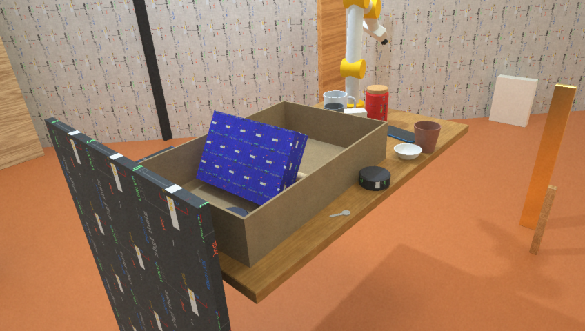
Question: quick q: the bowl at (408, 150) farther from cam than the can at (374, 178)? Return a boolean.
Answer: true

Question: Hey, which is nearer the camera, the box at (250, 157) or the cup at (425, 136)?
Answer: the box

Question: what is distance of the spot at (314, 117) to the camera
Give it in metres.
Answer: 1.32 m

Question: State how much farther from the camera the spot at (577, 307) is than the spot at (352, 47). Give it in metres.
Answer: 0.29 m

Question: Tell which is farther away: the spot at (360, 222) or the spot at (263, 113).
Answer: the spot at (360, 222)

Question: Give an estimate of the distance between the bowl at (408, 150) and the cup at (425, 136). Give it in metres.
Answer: 0.07 m

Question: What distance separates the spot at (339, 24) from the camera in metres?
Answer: 2.69 m

